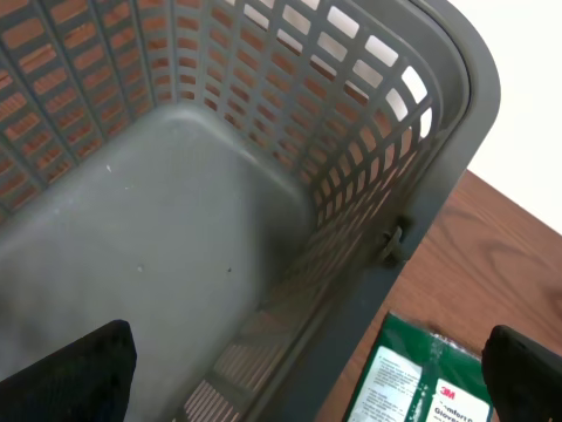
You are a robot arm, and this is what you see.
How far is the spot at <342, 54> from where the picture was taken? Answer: about 29.1 centimeters
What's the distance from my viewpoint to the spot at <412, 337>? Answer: about 42.2 centimeters
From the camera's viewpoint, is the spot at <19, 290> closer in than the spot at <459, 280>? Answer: yes
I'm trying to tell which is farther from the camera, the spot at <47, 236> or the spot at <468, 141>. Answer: the spot at <47, 236>
